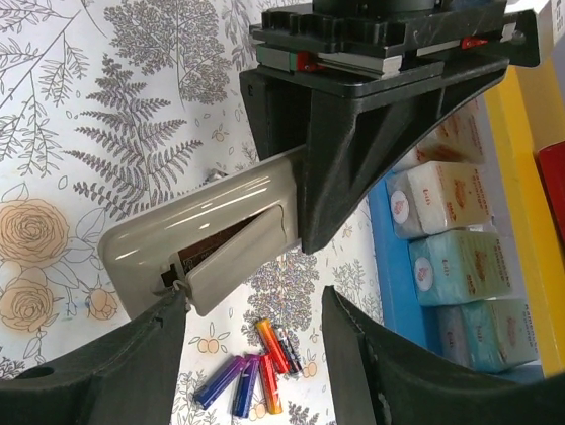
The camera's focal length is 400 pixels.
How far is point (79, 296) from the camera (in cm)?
23.1
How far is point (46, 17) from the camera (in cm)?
25.5
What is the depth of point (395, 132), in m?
0.176
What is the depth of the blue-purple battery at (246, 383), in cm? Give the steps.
Physical span ~ 4.2 cm
Edge pixels: (239, 417), (253, 355)
Apparent span = sqrt((253 - 239)**2 + (417 - 355)**2) = 64 px
Distance = focal length * physical span / apparent span = 400 * 4.2 / 64 = 26.2 cm
